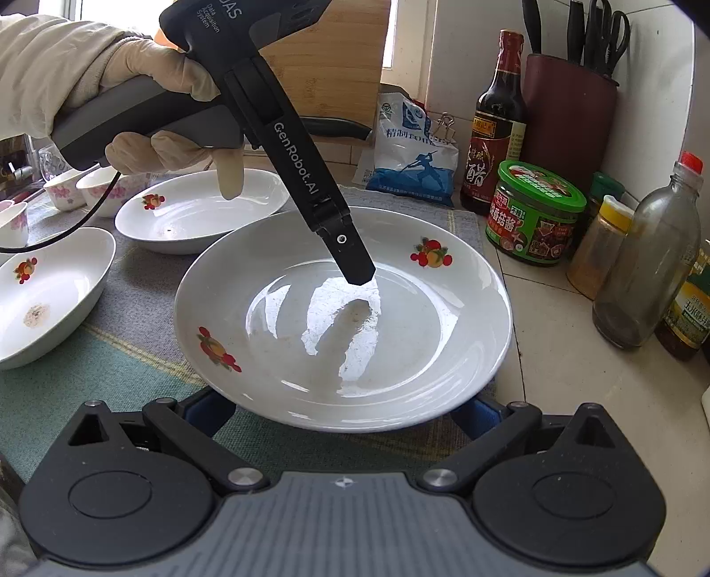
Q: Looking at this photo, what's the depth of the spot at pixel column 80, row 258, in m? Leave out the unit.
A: 0.241
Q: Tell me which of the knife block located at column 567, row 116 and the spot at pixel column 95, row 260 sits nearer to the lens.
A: spot at pixel column 95, row 260
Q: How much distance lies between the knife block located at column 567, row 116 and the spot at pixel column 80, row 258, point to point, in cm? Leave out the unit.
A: 55.1
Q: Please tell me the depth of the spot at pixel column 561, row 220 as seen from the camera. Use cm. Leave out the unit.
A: 26.0
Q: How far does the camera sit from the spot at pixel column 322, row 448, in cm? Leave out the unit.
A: 15.0
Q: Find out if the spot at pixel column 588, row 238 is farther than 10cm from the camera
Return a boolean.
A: True
